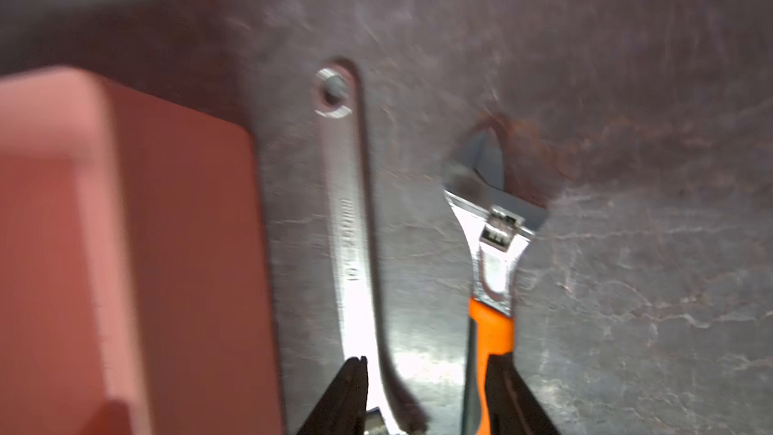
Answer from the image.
Along where the gripper points, the separation between its tips and the salmon-pink storage box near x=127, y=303 is 0.9 in.
To line the gripper up with the salmon-pink storage box, it should move 4.4 in left and 0.1 in up.
Straight-line range from the fingertips to the adjustable wrench near x=500, y=220: 3.6 in.
